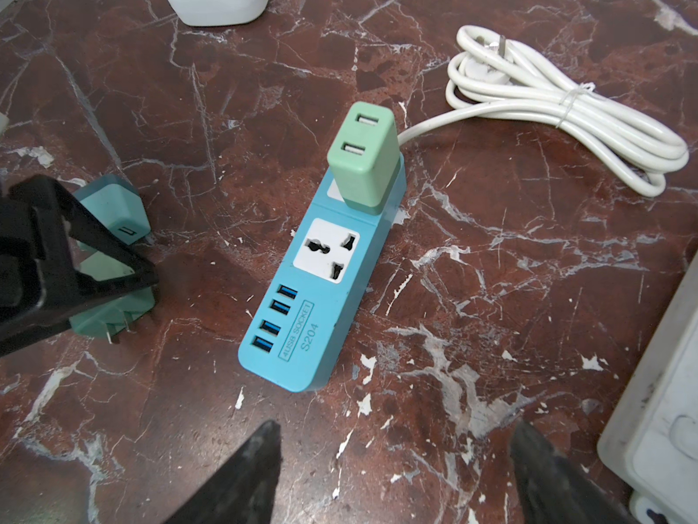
Prompt: In terms of horizontal position, does the gripper sit left of the seated green charger near [365, 159]?
Options: No | Yes
Response: No

Prompt: Which way — right or left — should the gripper move to line up with the blue power strip near [310, 310]?
Options: left | right
Response: left

Prompt: In this image, which way should the gripper move vertically to get farther from the seated green charger near [365, 159]? Answer up or down.
Options: down | up
Response: down

Prompt: in the photo, does the seated green charger near [365, 159] have to go down or up to get to the blue power strip near [310, 310]?
Options: down | up
Response: down

